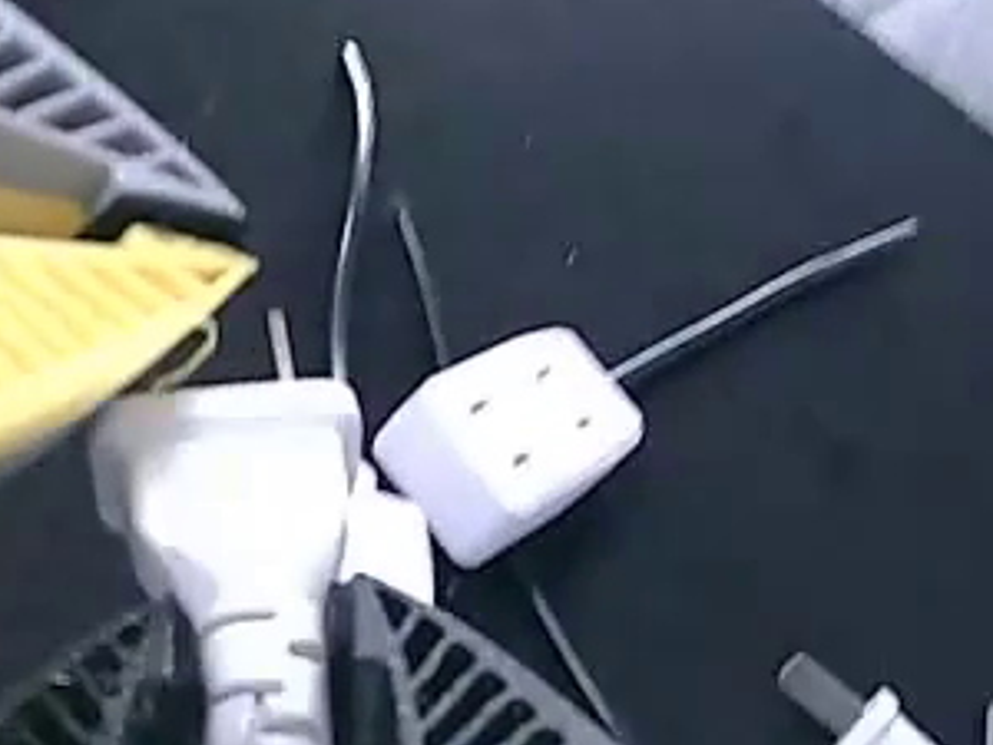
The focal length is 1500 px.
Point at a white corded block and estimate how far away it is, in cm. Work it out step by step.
Location: (501, 442)
Opposite edges: (451, 364), (563, 507)
Span in pixels = √((563 − 451)² + (507 − 364)²) = 182 px
True span ≈ 3.3 cm
Distance = focal length × true span ÷ span in pixels = 1500 × 3.3 ÷ 182 = 27.2 cm
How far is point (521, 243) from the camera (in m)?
0.333
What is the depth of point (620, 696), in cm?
26.8
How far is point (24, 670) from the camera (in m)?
0.232
